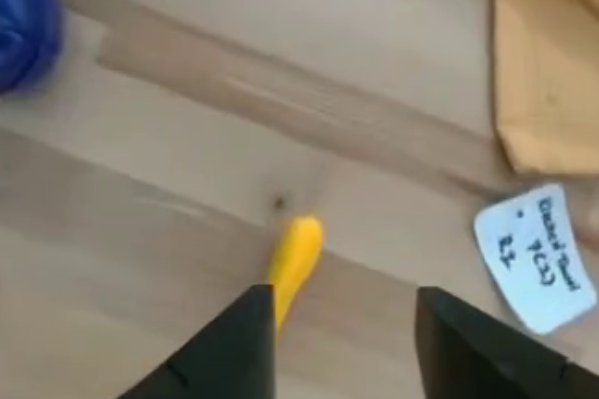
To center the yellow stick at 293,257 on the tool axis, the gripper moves 1.4cm to the left and 2.6cm down.
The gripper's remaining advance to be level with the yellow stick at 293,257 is 7.8cm.
